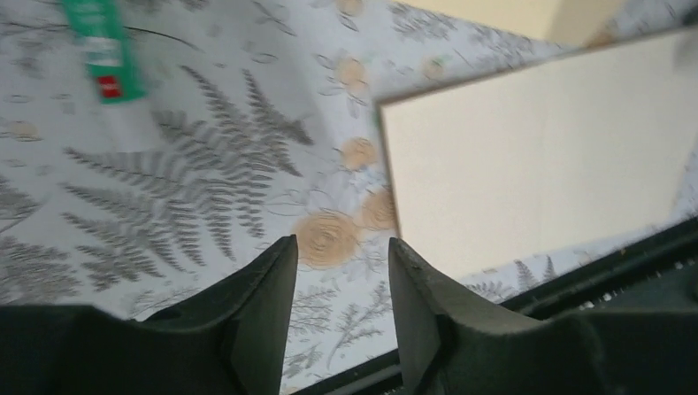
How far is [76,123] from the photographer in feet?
0.585

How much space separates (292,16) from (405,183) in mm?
106

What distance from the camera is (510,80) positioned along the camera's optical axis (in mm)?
200

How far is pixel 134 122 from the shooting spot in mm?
182

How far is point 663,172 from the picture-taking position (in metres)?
0.245

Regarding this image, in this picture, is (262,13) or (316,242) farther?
(316,242)

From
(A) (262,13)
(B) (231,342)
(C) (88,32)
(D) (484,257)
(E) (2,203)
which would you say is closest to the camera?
(B) (231,342)

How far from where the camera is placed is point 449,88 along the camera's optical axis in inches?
7.78

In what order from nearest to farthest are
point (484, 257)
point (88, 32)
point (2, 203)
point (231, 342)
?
point (231, 342), point (88, 32), point (2, 203), point (484, 257)

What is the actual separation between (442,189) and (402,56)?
0.081m

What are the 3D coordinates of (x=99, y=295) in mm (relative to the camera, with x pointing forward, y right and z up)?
(224, -149, -58)

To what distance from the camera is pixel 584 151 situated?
0.228 meters

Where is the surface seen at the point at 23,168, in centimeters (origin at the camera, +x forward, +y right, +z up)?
(18.4, -16.0, 1.4)

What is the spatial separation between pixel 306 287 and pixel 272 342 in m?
0.153

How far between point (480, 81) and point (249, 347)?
0.584 ft

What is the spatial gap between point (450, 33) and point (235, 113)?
11.2 cm

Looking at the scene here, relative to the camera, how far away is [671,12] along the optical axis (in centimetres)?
19.7

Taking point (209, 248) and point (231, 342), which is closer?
point (231, 342)

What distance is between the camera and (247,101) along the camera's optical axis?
0.186 meters

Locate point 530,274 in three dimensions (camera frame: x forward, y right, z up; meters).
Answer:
(0.269, 0.129, -0.054)

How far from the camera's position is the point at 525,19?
0.187 m

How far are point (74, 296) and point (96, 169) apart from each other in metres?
0.087
